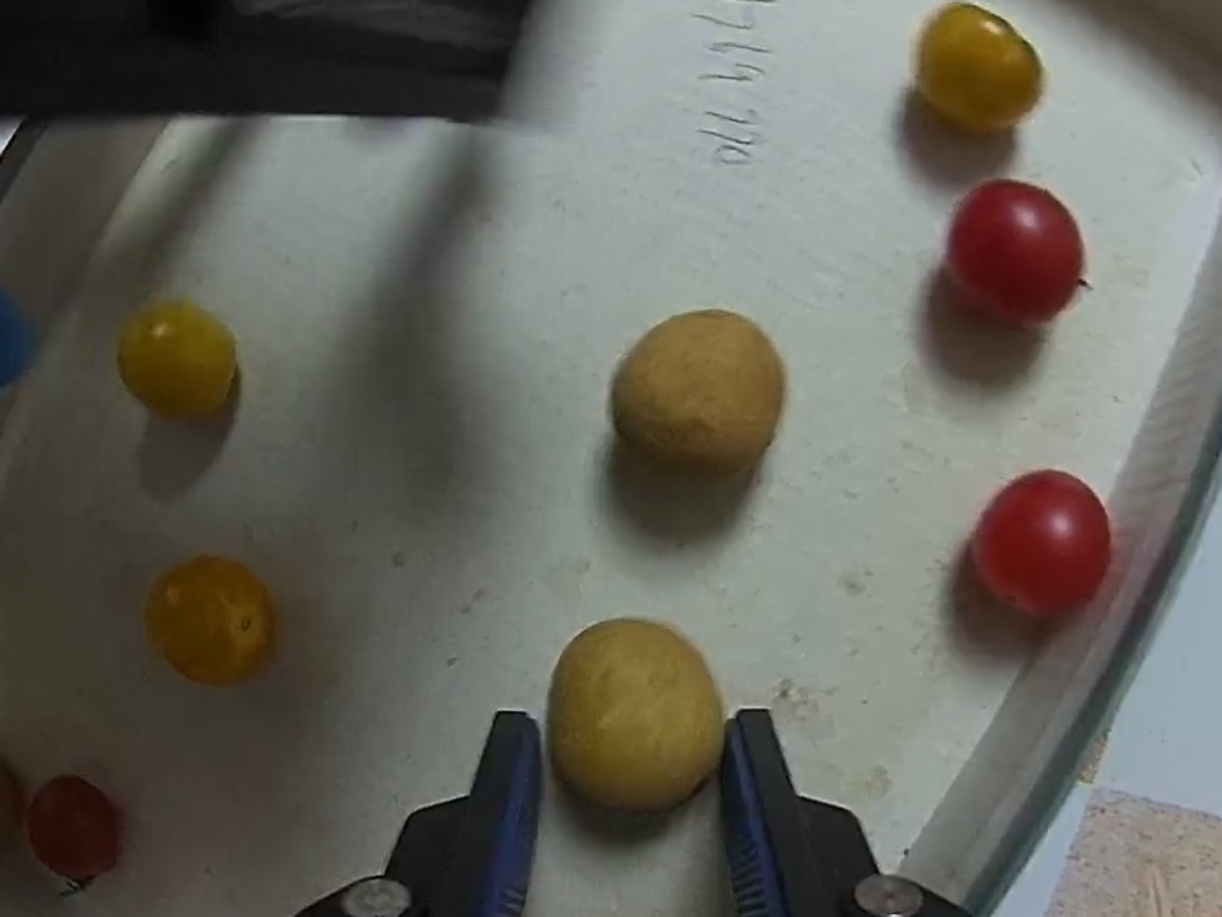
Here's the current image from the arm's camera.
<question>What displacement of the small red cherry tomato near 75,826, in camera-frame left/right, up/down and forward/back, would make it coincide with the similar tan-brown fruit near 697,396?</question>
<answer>Right: 11.5 centimeters, up: 7.5 centimeters, back: 2.1 centimeters.</answer>
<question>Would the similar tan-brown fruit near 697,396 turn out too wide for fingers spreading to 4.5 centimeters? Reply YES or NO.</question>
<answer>NO.</answer>
